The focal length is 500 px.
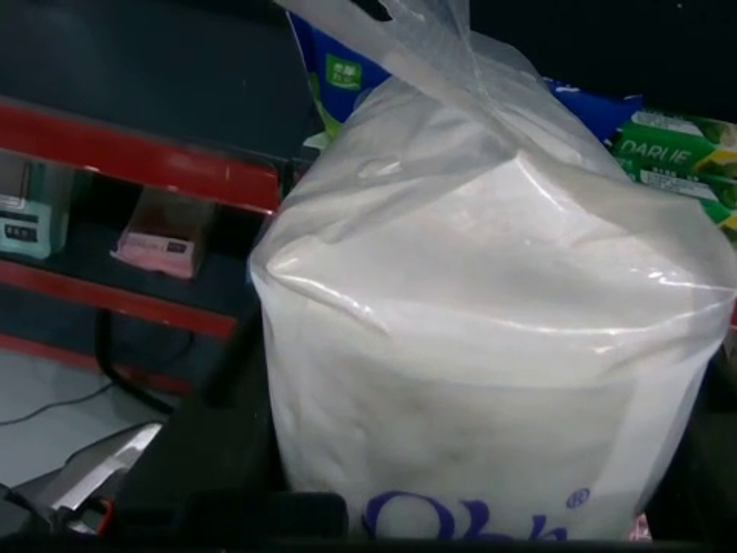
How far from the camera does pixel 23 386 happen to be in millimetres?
1301

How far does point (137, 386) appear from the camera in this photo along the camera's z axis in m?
1.205

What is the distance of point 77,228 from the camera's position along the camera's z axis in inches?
32.92

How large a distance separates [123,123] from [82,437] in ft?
3.580

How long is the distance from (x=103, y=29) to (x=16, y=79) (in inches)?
3.15

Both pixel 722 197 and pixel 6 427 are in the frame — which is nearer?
pixel 722 197

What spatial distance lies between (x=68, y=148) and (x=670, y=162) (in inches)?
18.67

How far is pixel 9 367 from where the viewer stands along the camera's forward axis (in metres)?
1.318

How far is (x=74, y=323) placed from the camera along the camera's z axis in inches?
49.75

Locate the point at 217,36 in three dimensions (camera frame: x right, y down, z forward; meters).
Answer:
(-0.131, -0.209, 0.452)

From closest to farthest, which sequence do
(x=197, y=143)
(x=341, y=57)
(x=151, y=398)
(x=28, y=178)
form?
(x=341, y=57) < (x=197, y=143) < (x=28, y=178) < (x=151, y=398)

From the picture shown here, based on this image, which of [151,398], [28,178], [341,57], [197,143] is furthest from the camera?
[151,398]

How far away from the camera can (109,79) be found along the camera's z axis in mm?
431

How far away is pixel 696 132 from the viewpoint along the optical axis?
1.171 feet

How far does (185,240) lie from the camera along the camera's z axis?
0.783m

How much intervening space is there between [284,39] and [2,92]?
22.5 centimetres

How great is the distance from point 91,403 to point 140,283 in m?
0.634

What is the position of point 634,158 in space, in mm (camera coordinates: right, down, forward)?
(200, -89, 367)

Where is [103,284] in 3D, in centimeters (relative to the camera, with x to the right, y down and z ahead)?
(-40.6, 1.3, 81.3)

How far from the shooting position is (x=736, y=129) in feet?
1.189

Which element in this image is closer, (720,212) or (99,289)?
(720,212)

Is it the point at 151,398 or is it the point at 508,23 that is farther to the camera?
the point at 151,398

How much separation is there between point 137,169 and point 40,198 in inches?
18.60
